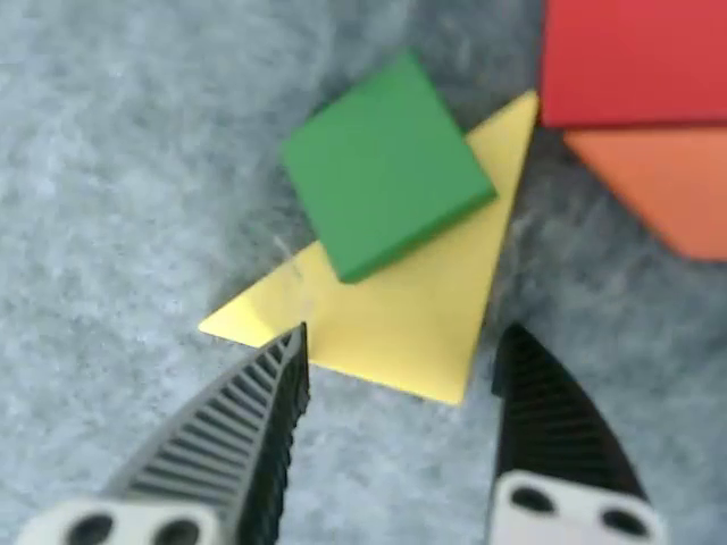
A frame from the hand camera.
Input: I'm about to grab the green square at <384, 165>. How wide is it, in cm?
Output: 3.8
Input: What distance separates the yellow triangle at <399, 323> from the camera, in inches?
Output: 4.9
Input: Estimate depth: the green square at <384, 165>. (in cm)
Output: 11.1
